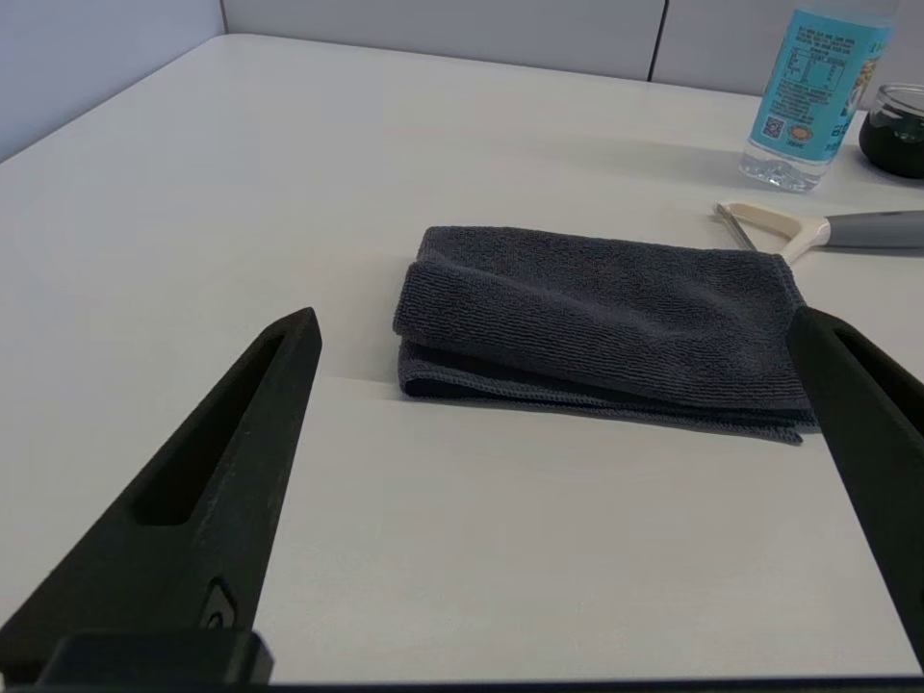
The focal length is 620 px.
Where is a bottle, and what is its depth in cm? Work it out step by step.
Location: (837, 35)
Edges: (773, 69), (859, 101)
Size in the image = √((859 - 773)² + (101 - 69)²) = 92 px
True size ≈ 5.6 cm
Distance = focal length × true size / size in the image = 620 × 5.6 / 92 = 37.7 cm
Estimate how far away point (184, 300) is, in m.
0.28
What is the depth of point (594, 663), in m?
0.18
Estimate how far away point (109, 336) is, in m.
0.26
